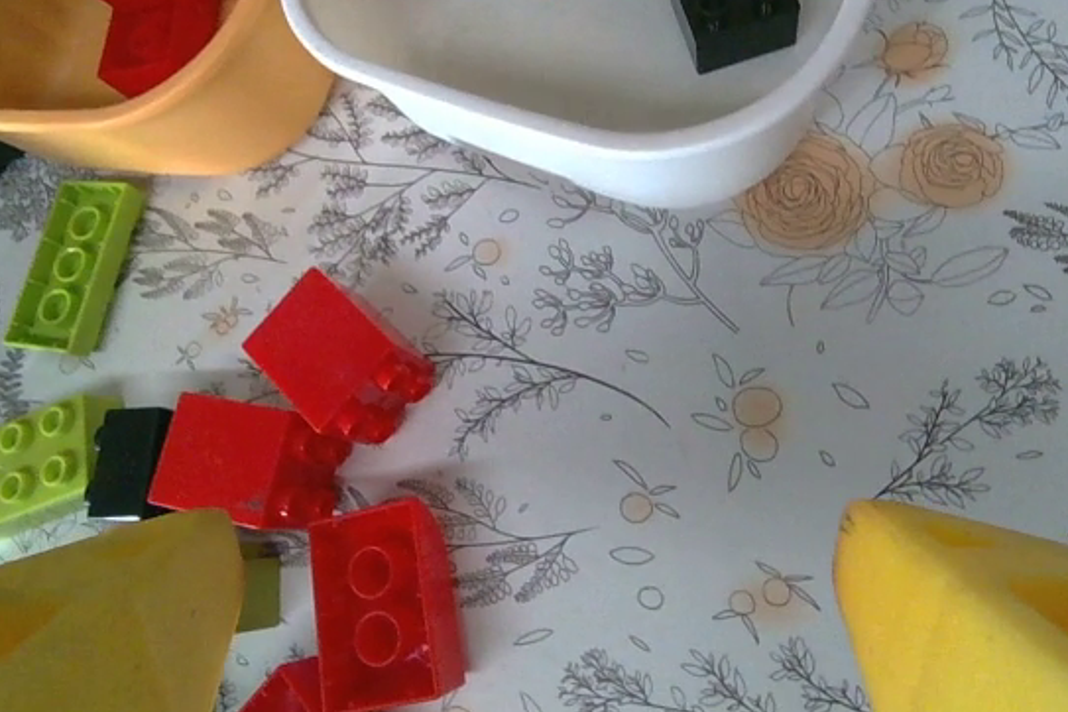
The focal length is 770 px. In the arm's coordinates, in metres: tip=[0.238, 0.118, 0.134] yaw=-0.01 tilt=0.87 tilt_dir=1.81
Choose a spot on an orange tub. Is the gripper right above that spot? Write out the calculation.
Orange tub: at (10, 38)
Spot straight below the gripper: (665, 558)
Offset right in the image ≈ -0.241 m
Offset up in the image ≈ 0.198 m
Image right, in the arm's axes = (cos(yaw), sin(yaw)) = (cos(-0.01), sin(-0.01)) = (1.000, -0.010)
Image up, in the arm's axes = (-sin(yaw), cos(yaw)) = (0.010, 1.000)
Move = offset right · image right + offset up · image up = -0.241 · (1.000, -0.010) + 0.198 · (0.010, 1.000) = (-0.239, 0.200) m
Goal = tip + move = (0.238, 0.118) + (-0.239, 0.200) = (-0.001, 0.318) m
Length of the move = √((-0.239)² + 0.200²) = 0.312 m
Lined up (within 0.02 m)? 0.312 ≥ 0.02, so no
